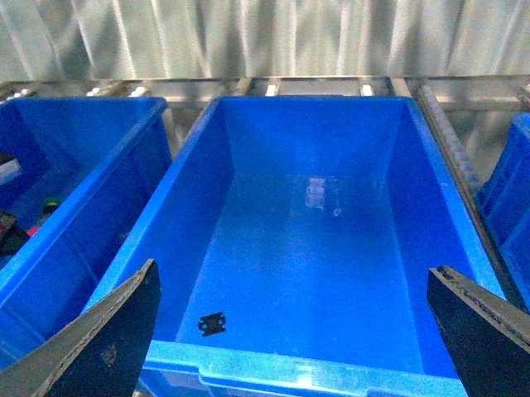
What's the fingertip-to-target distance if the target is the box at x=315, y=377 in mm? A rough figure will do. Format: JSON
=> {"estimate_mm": 161}
